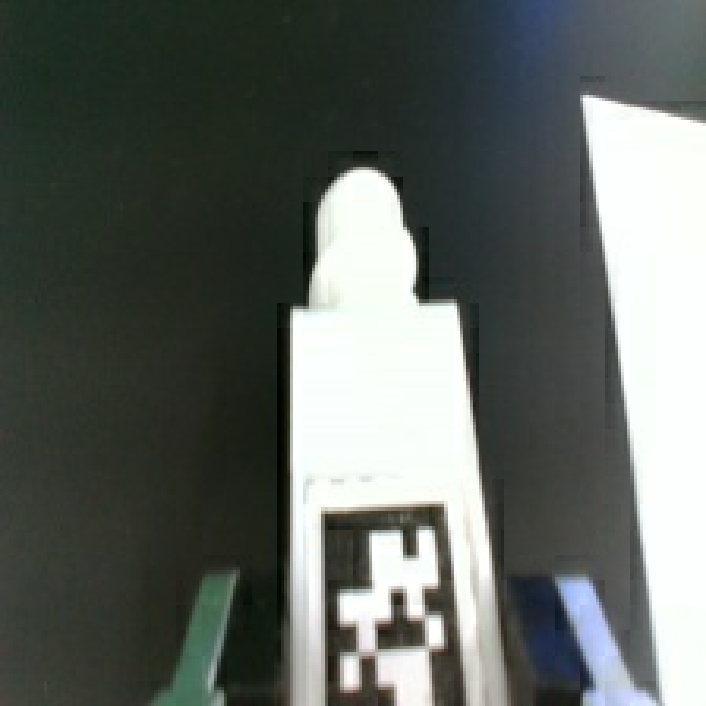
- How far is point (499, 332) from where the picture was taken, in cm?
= 16.3
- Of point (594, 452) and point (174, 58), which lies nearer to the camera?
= point (594, 452)
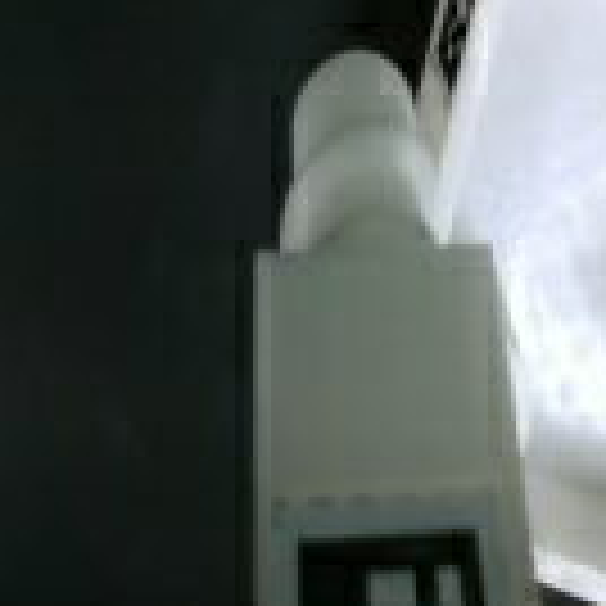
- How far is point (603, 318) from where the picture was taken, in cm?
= 21.7
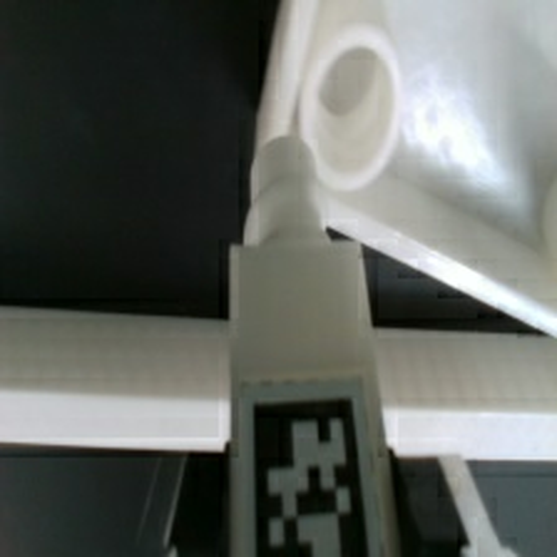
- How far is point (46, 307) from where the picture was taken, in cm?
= 19.2
